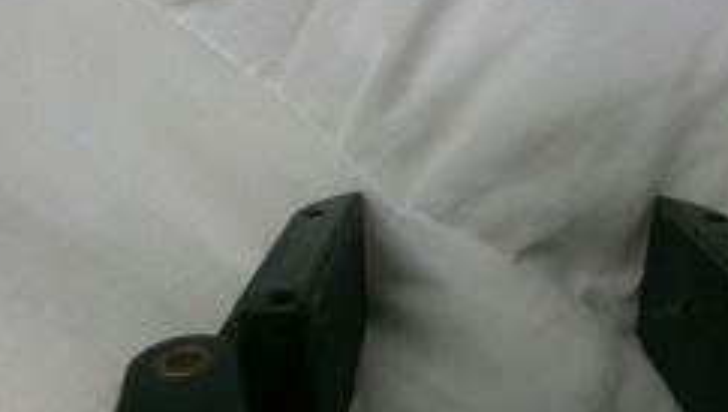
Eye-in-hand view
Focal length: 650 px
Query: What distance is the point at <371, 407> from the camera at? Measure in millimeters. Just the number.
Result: 111
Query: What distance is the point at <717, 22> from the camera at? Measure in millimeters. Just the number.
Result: 108
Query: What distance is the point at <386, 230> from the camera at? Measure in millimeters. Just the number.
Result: 130
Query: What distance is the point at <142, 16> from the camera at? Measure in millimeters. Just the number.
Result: 182
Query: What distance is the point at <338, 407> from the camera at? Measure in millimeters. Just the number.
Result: 88
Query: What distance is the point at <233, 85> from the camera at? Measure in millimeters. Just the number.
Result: 166
